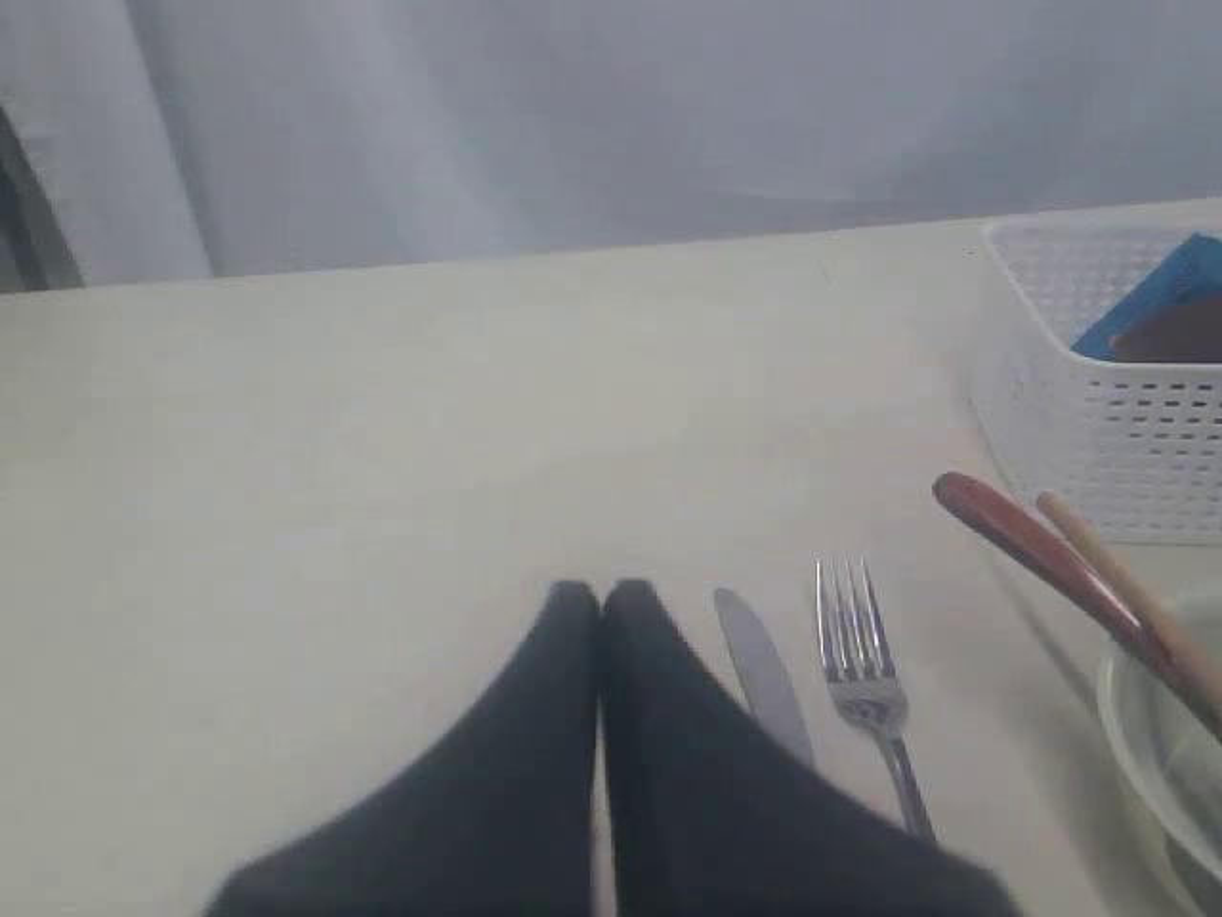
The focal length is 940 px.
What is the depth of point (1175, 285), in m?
0.439
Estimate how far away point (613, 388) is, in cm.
53.3
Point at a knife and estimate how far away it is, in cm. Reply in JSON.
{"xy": [760, 669], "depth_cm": 35.2}
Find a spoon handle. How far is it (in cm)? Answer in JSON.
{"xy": [1032, 554], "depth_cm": 30.4}
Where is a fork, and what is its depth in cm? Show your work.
Position in the image: (860, 660)
Edges: (839, 711), (903, 691)
Span in pixels = sqrt((903 - 839)**2 + (711 - 691)**2) = 67 px
Actual span ~ 2.5 cm
Distance from the camera = focal length * actual span / span in pixels = 940 * 2.5 / 67 = 35.1 cm
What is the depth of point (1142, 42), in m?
0.790
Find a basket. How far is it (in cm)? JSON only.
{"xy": [1089, 421], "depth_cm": 37.9}
